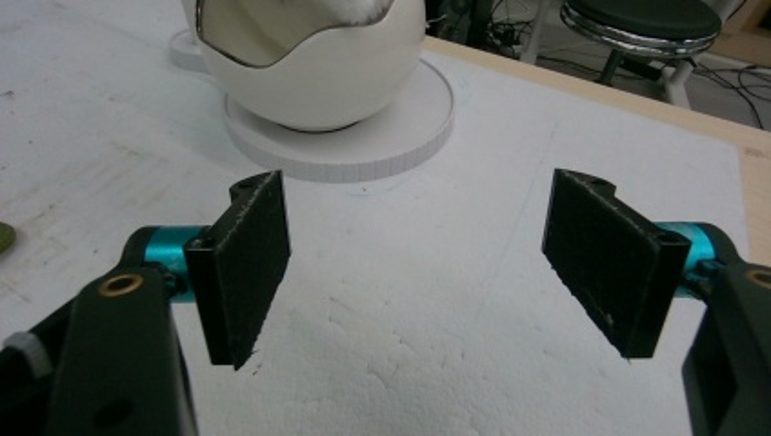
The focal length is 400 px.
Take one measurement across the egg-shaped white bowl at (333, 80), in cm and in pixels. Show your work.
Actual size ≈ 11.7 cm
Opposite edges: (208, 65), (415, 65)
Apparent size = 415 - 208 = 207 px
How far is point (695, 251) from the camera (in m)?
0.080
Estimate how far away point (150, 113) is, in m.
0.284
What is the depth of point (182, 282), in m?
0.080
